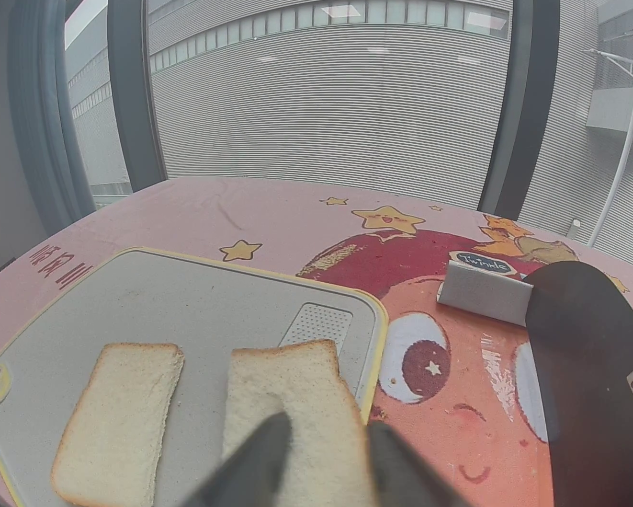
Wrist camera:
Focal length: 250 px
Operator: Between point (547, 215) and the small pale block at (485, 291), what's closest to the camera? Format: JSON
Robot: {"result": "small pale block at (485, 291)"}
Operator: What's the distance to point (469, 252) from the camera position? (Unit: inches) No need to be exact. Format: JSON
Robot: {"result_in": 9}
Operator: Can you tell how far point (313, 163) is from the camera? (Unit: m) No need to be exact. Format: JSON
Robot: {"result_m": 0.88}
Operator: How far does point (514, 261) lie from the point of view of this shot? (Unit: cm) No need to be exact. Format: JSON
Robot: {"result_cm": 21}
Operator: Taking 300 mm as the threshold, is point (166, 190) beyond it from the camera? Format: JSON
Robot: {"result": true}
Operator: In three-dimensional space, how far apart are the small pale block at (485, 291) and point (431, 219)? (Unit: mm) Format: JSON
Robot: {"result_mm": 168}
